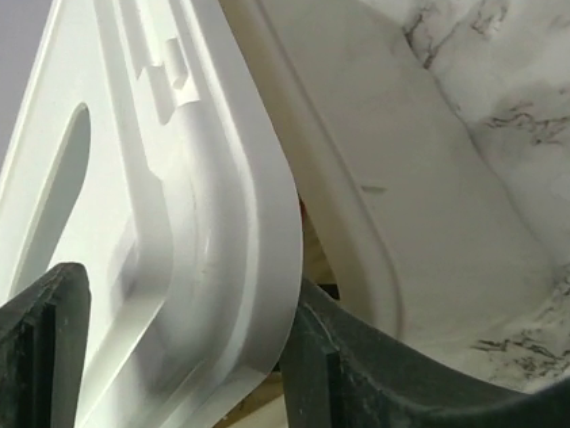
Which has the larger distance to the camera, the surface at <137, 119> or the surface at <183, 309>? Tell me briefly.
The surface at <137, 119>, I'd say.

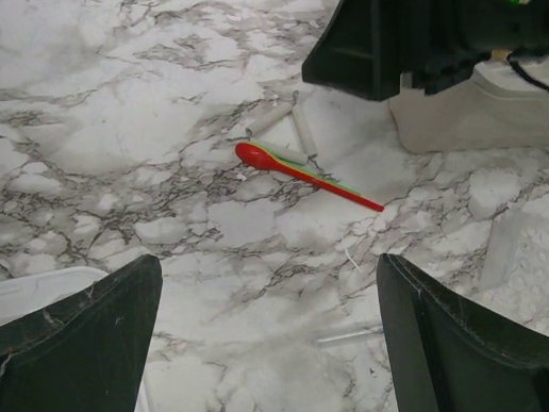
Which has the larger distance to the camera, the surface at <298, 30> or the surface at <294, 260>? Tell me briefly.
The surface at <298, 30>, I'd say.

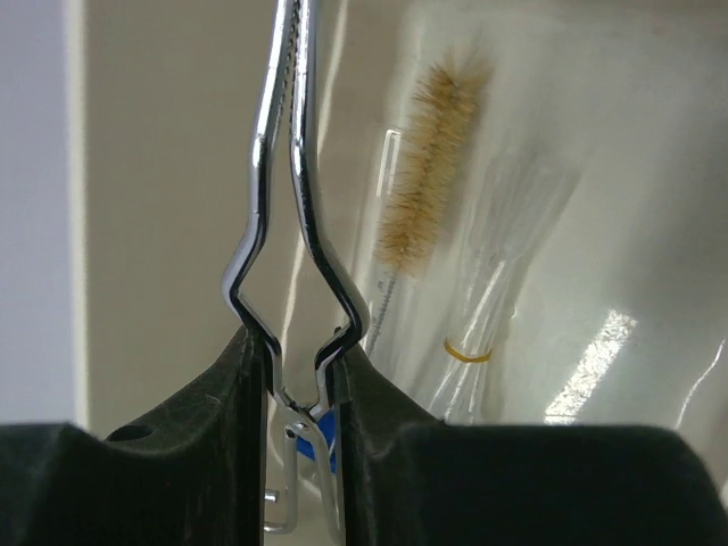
Which has the larger distance to the camera, the surface at <41, 208> or the surface at <597, 221>? Tell me briefly.
The surface at <41, 208>, I'd say.

